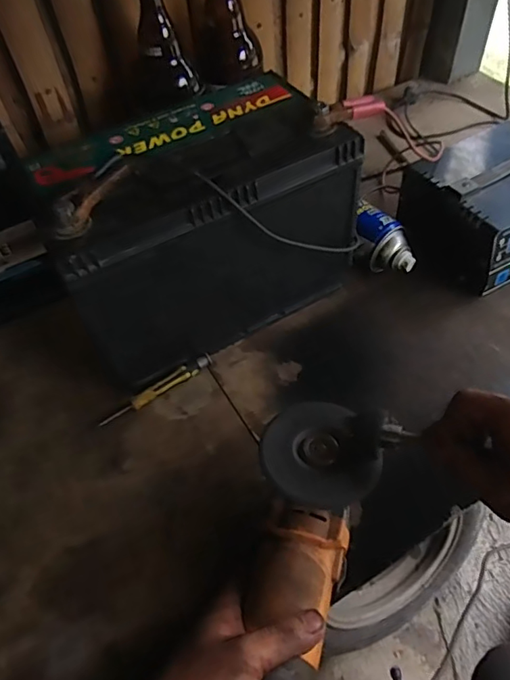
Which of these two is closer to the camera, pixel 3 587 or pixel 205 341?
pixel 3 587

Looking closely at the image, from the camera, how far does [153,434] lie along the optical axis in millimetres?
524

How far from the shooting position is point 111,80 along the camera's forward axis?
2.237ft

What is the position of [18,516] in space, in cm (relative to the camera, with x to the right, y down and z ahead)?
(-22.6, 16.9, 48.3)

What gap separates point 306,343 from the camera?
57.8 cm

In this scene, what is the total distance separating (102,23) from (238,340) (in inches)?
17.31

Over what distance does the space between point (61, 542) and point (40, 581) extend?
3.5cm

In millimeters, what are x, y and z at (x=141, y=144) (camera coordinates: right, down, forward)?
(-111, -190, 489)

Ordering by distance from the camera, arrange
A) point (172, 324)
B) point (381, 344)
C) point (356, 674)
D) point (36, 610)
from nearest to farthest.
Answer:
point (36, 610) → point (172, 324) → point (381, 344) → point (356, 674)

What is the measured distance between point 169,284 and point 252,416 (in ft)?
0.525

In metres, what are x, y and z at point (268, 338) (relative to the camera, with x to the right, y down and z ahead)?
(0.016, -0.001, 0.588)

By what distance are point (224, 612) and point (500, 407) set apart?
0.232 m

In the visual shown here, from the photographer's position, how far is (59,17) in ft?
2.012

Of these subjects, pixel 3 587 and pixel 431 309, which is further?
pixel 431 309

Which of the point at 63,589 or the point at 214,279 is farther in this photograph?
the point at 214,279

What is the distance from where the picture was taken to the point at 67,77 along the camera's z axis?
2.147 ft

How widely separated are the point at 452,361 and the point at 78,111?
1.906 ft

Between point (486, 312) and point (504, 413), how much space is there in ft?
0.994

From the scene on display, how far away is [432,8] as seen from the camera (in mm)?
857

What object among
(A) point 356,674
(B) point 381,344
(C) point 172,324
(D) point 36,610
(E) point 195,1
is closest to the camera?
(D) point 36,610

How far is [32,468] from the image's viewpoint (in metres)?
0.513

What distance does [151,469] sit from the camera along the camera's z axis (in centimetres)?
50.1

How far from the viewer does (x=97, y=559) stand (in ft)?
1.488
